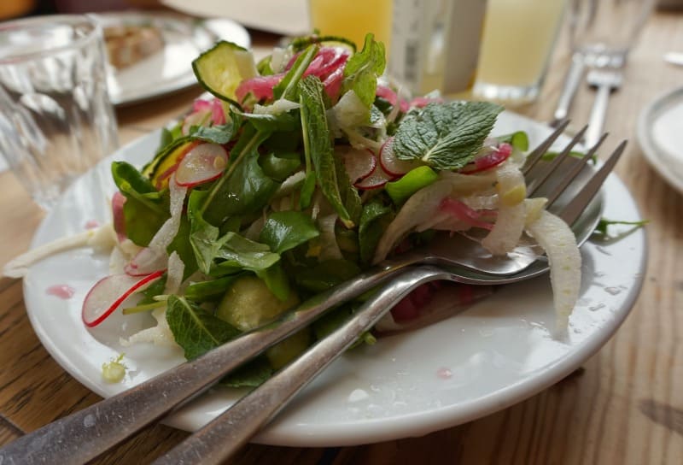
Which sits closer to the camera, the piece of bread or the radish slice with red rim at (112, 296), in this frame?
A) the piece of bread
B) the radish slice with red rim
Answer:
B)
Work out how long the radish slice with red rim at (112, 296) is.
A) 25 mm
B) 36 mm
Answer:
B)
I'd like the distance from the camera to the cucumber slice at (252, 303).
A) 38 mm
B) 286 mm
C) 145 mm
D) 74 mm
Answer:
B)
